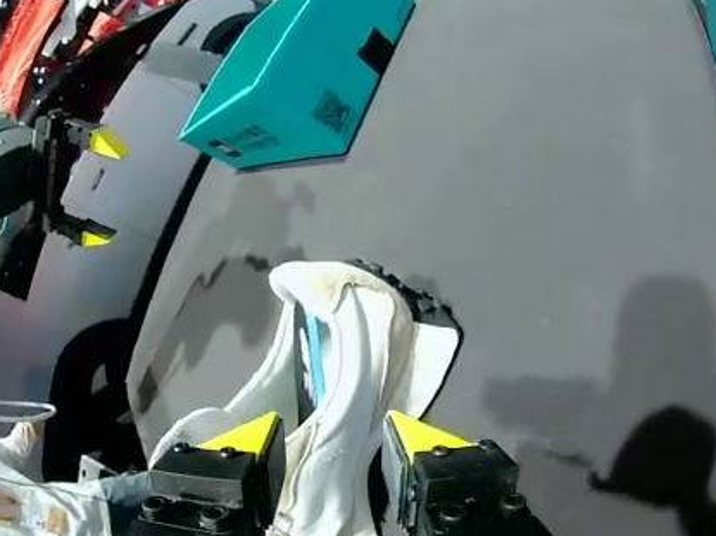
Find the real distance, not the image one, between the shoe near 351,350 and the spot at pixel 38,138. In centimetres, please. Answer in JSON.
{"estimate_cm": 34.5}
Checking: how far is the shoe near 351,350 from my camera right now? In centimetres, please. Answer in JSON.
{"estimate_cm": 19.1}
Quick one: depth of the spot at pixel 38,138? In centimetres, please. Answer in JSON.
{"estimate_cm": 23.2}
How far back is the spot at pixel 69,276 relative to the spot at pixel 297,102, as seen by the camera? In centimetres, please. Answer in JSON.
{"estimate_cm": 155.7}
Estimate the camera's range to the spot at pixel 118,104. In centimetres, please. Answer in JSON.
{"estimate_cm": 192.3}
how far is the spot at pixel 69,276 from the spot at pixel 297,102 in real life
In centimetres, please. Answer in JSON.
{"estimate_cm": 245.3}
Calculate the distance from the spot at pixel 118,104 to the spot at pixel 163,498. In centimetres, please. Answer in JSON.
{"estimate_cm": 270.5}
Report the point-to-point distance between the spot at pixel 140,59 and the spot at pixel 606,383. In centimetres, please. Answer in JSON.
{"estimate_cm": 287.2}
